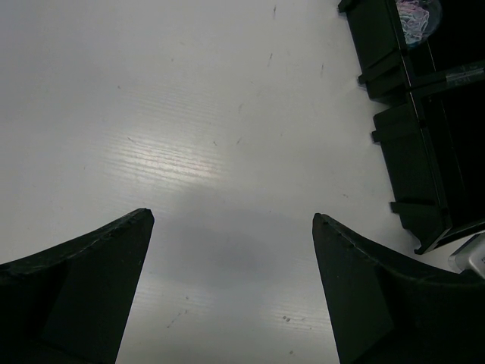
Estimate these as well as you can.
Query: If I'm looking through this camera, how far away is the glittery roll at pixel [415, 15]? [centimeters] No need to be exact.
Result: ~32 cm
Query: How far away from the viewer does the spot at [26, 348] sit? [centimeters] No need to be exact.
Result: ~7 cm
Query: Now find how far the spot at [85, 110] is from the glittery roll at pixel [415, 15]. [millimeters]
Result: ~370 mm
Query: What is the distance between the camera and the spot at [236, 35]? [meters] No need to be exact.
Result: ~0.34 m
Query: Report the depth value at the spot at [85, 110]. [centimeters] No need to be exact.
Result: ~31 cm
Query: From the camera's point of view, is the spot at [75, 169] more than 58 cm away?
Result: no
